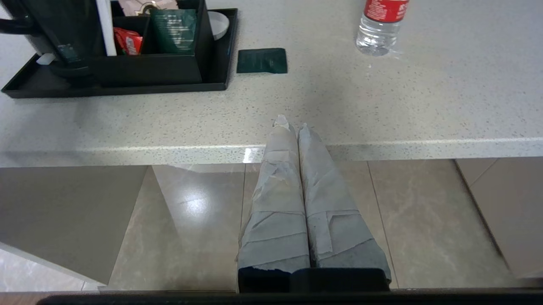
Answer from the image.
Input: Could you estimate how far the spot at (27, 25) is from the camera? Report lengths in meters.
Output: 0.374 meters
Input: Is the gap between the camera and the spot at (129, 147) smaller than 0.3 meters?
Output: No
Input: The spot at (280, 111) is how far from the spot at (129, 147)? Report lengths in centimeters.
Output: 20.6 centimeters
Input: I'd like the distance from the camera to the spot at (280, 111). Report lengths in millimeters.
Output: 373 millimeters
